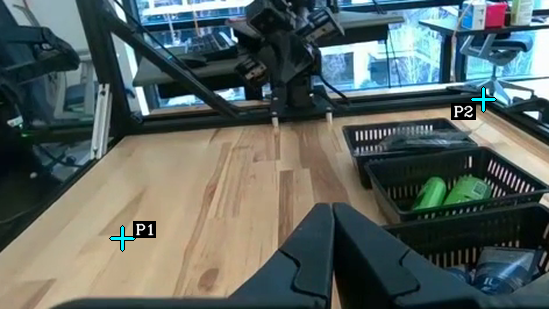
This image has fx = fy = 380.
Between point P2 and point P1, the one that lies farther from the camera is point P2.
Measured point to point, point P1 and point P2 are 68.5 centimetres apart.
